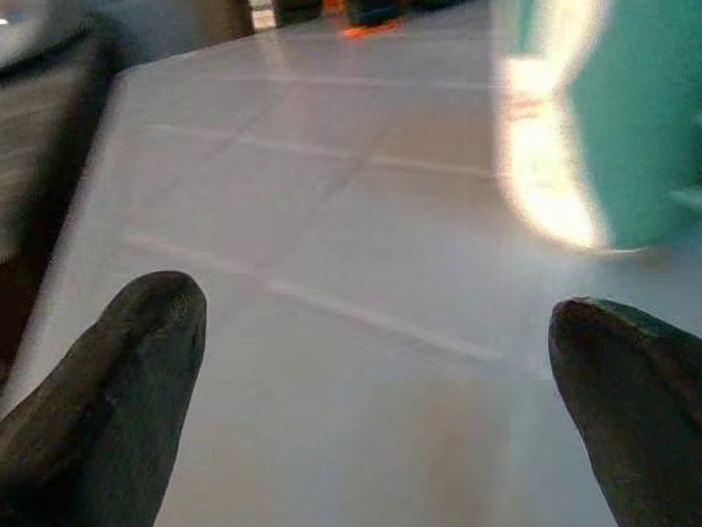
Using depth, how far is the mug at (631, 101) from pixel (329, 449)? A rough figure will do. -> About 5 inches.
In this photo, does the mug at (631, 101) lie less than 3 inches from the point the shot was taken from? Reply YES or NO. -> NO
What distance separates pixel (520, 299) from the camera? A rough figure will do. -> Its depth is about 7 inches.
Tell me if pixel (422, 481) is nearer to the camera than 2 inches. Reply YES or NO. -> NO
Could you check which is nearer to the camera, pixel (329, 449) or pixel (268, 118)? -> Pretty sure it's pixel (329, 449).
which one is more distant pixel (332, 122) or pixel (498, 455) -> I think pixel (332, 122).
